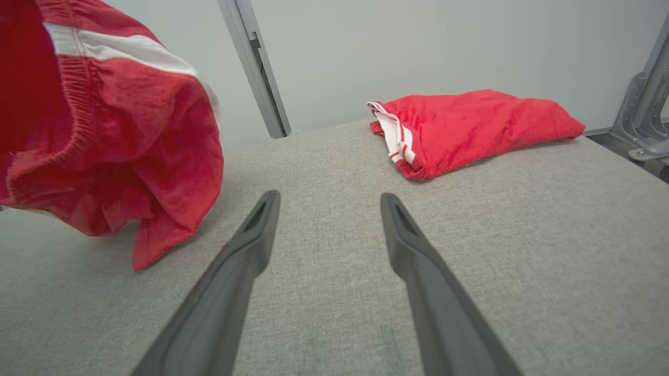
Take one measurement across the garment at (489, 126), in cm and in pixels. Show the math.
Actual size ≈ 20.2 cm
Edge pixels: (386, 142), (568, 114)
Apparent size = √((568 - 386)² + (142 - 114)²) = 184 px
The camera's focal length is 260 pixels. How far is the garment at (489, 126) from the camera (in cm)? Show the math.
Distance = focal length × actual size / apparent size = 260 × 20.2 / 184 = 28.5 cm
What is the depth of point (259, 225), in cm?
8.4
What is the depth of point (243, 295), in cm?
6.9
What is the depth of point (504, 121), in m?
0.272
